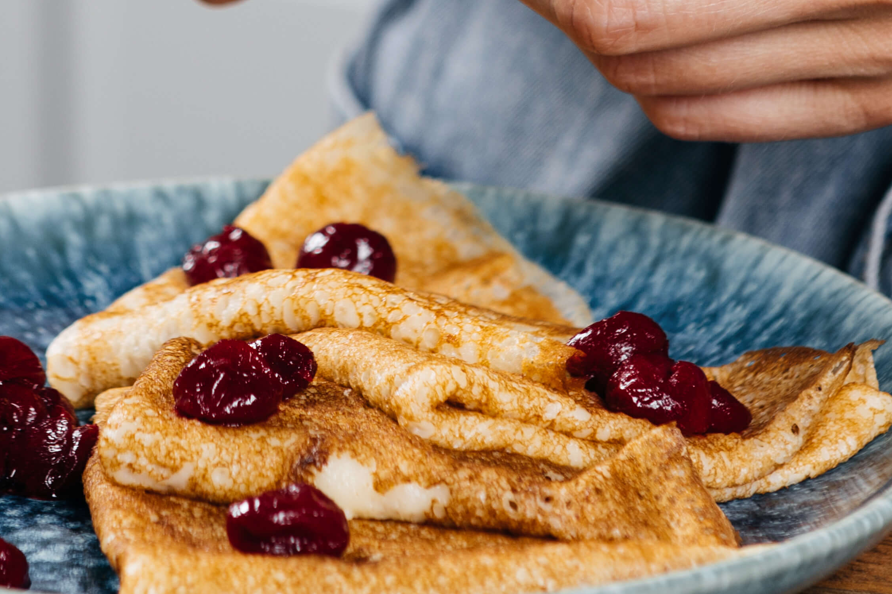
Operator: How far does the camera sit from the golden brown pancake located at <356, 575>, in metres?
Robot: 0.559 metres
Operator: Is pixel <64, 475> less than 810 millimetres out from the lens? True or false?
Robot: True
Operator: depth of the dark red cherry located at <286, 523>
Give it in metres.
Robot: 0.573 metres
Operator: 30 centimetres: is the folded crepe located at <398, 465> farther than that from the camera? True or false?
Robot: True
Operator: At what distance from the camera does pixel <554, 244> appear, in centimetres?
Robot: 73.0 centimetres
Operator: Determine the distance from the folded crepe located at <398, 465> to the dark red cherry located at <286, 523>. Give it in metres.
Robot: 0.031 metres
